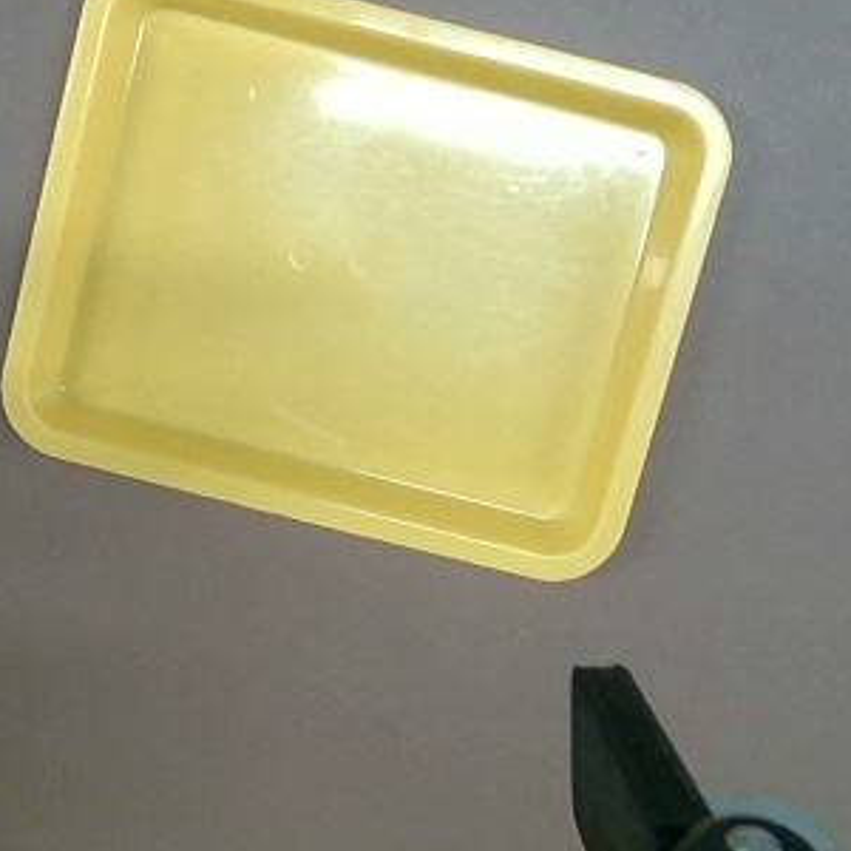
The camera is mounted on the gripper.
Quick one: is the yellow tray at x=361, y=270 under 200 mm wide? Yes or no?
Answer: No.
